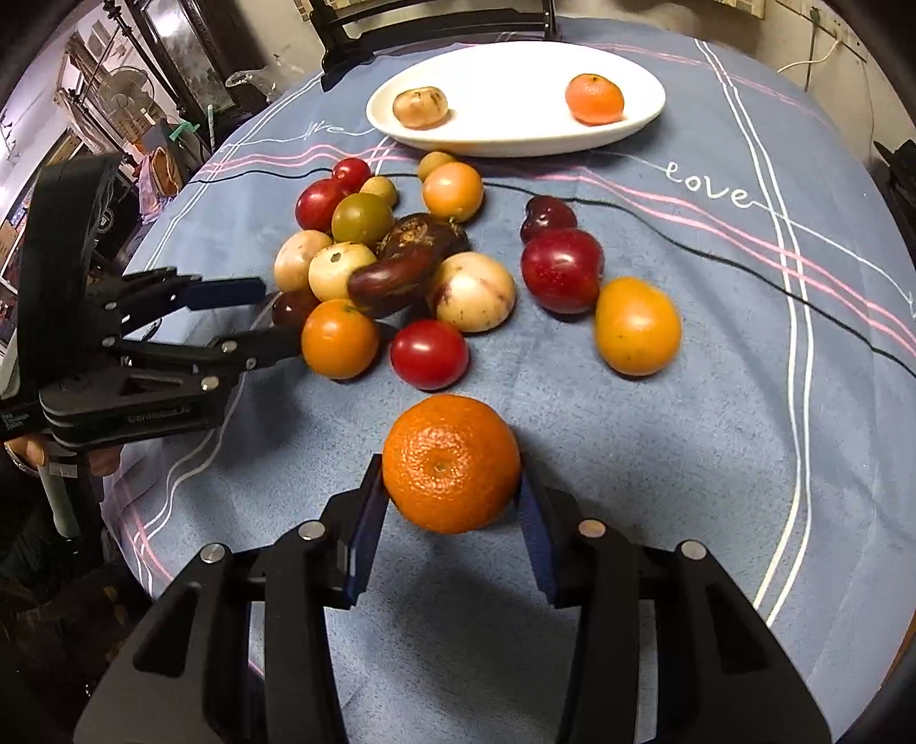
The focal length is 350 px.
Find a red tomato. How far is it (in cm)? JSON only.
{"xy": [430, 355], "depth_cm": 14.2}
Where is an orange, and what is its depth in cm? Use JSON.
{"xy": [450, 455], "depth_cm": 9.8}
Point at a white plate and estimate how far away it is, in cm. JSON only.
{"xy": [504, 91], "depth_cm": 24.8}
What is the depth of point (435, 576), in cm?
12.5
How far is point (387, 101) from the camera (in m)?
0.251
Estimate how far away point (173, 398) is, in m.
0.096
